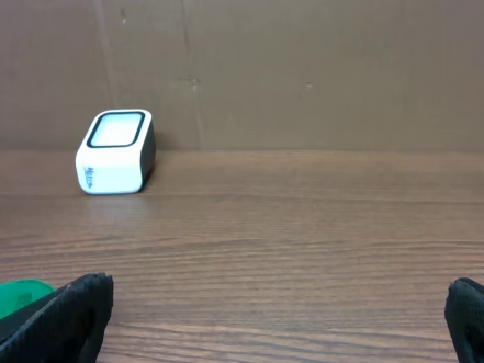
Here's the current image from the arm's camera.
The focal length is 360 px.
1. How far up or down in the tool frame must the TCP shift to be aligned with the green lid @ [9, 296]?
Move the gripper 10.1 cm down.
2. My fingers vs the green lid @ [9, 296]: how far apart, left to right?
That's 17.4 cm left.
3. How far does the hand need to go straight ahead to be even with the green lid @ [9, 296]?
Looks like 9.8 cm.
